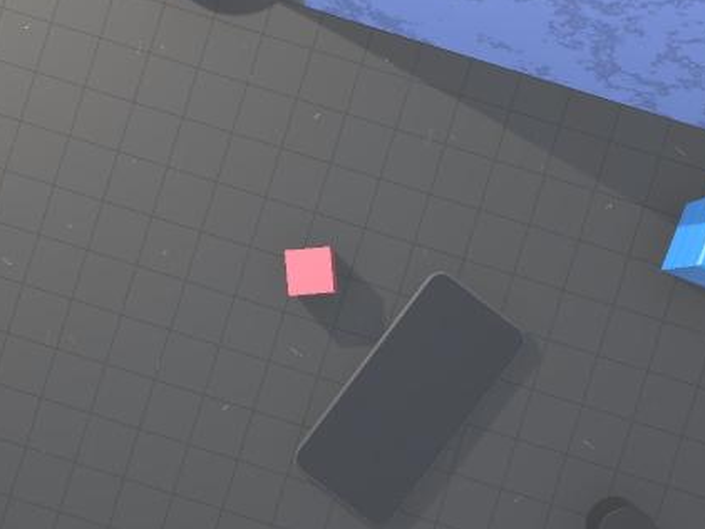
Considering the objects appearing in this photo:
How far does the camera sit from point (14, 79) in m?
0.396

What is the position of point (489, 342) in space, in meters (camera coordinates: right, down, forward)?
(0.087, 0.049, 0.358)

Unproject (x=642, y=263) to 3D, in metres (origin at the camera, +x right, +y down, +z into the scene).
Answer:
(0.187, 0.000, 0.364)

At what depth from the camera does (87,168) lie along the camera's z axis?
0.389 metres

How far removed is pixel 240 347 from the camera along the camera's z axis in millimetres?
375

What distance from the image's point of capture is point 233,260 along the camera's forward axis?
38.0 centimetres

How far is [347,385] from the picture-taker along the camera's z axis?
362 millimetres

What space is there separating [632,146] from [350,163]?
0.182 meters

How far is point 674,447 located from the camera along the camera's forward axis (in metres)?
0.354

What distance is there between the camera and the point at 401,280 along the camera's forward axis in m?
0.372

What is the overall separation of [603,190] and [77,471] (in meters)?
0.387

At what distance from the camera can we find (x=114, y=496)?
373 mm
